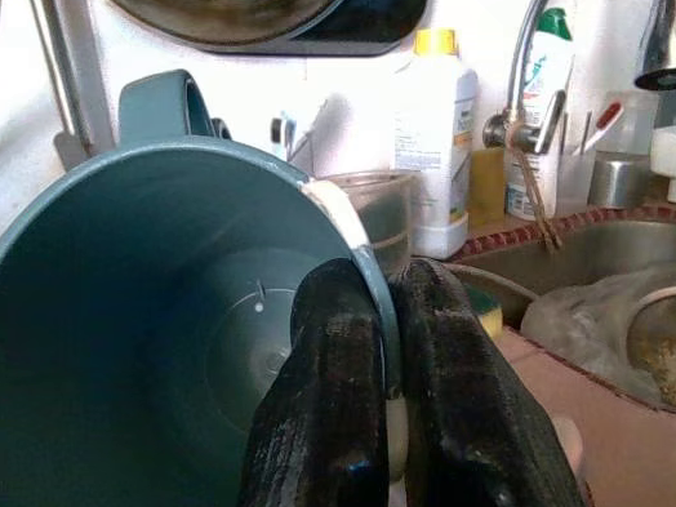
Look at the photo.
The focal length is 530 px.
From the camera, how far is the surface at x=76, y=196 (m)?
0.079 metres.
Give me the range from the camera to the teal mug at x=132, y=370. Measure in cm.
11.8 centimetres.
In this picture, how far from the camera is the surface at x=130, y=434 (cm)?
10.9 centimetres.
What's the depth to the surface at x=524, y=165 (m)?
0.620 metres.
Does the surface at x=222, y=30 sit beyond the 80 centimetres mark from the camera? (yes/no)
No.
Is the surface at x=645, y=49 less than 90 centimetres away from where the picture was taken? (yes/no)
Yes.
